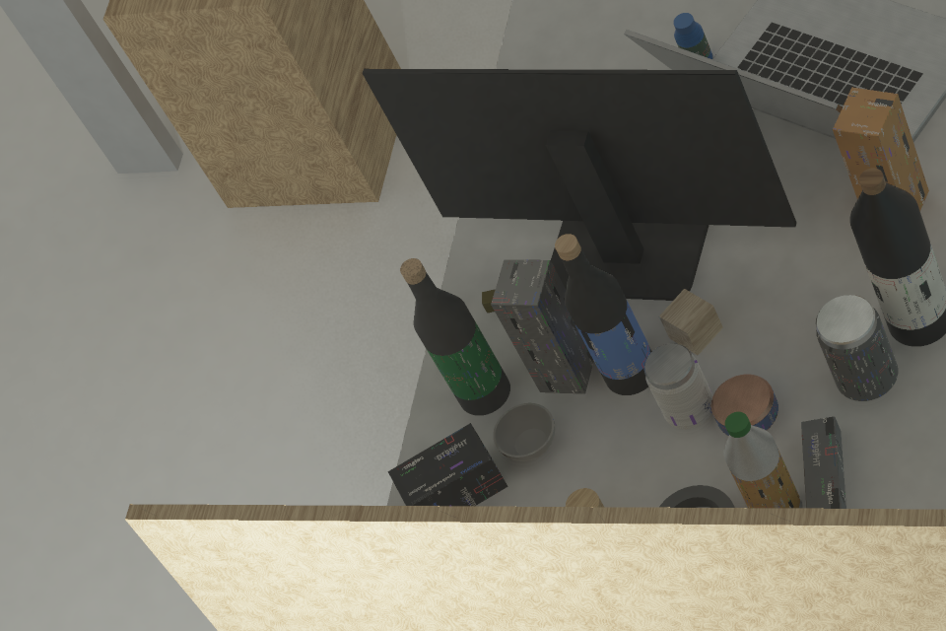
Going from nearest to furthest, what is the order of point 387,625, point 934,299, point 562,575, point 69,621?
point 562,575 → point 387,625 → point 934,299 → point 69,621

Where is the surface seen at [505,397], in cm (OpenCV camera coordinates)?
(4.4, 11.4, 369.9)

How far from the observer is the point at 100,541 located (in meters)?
4.945

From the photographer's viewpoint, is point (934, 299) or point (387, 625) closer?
point (387, 625)

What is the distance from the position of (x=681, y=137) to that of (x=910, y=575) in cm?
91.8

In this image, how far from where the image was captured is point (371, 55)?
518.4 cm

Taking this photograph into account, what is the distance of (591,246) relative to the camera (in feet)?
12.463

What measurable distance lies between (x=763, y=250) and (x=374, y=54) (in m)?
1.656

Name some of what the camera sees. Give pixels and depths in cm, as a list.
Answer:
- bottle [758,465]: 332.2 cm

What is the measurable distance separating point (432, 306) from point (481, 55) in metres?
1.874

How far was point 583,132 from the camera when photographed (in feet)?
11.682

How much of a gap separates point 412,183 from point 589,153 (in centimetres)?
165.7

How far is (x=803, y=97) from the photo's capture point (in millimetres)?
3559

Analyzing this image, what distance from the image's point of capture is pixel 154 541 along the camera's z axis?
3.059m

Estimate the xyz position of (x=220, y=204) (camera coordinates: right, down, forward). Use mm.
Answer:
(-504, -221, 5340)

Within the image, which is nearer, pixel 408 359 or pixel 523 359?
pixel 523 359

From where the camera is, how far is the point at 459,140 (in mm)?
3664

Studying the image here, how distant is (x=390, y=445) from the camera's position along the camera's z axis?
485.1 centimetres
